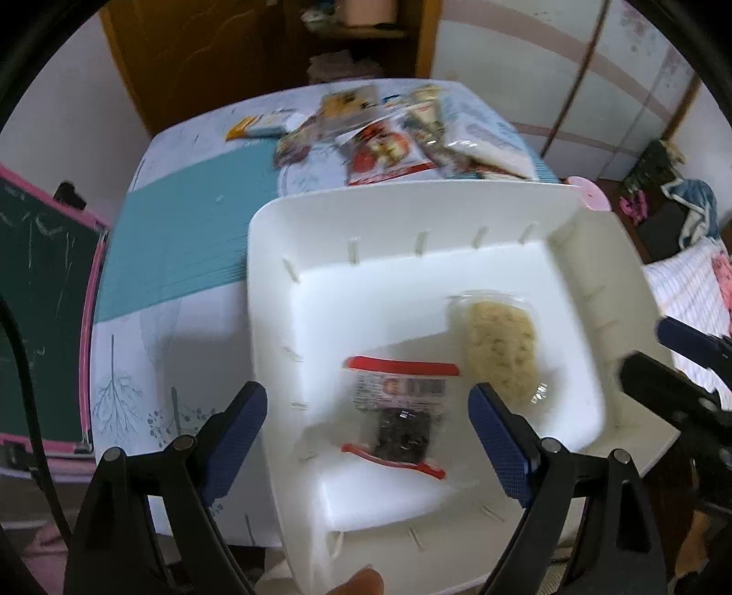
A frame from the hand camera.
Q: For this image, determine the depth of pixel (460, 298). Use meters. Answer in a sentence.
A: The depth of pixel (460, 298) is 0.239 m.
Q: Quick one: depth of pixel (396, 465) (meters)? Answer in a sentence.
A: Pixel (396, 465) has a depth from the camera of 0.185 m.
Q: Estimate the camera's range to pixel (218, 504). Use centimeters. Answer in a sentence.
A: The estimated depth of pixel (218, 504) from the camera is 16.7 cm.
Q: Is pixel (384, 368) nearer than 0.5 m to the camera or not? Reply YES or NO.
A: YES
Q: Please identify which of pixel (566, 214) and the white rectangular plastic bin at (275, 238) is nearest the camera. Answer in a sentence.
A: Checking pixel (566, 214) against the white rectangular plastic bin at (275, 238), the one with less depth is the white rectangular plastic bin at (275, 238).
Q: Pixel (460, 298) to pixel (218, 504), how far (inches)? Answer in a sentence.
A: The straight-line distance between pixel (460, 298) and pixel (218, 504) is 10.8 in.
